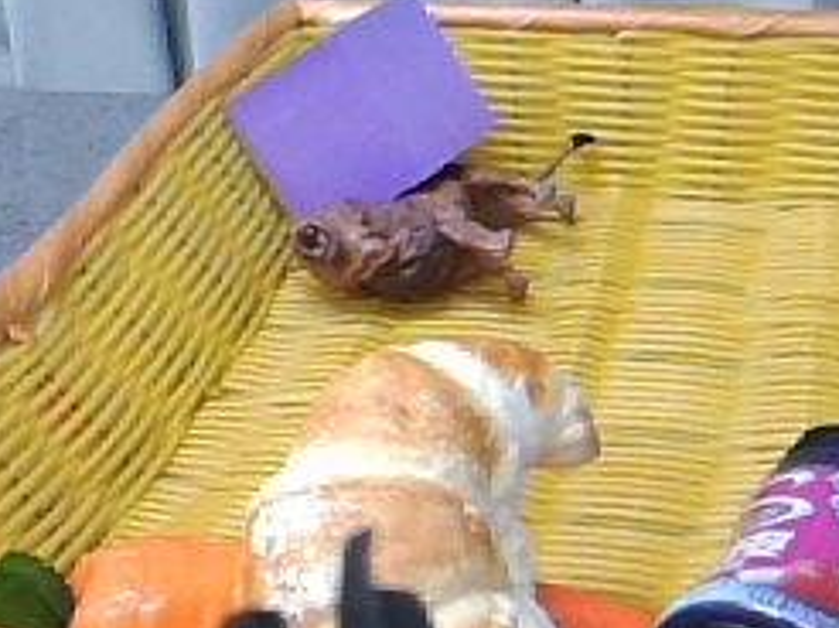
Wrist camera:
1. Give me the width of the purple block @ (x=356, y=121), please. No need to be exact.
8 cm
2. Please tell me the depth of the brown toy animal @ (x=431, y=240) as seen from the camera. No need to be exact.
54 cm
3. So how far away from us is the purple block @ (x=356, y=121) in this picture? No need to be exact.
57 cm
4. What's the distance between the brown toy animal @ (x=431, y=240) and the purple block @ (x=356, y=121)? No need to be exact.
5 cm
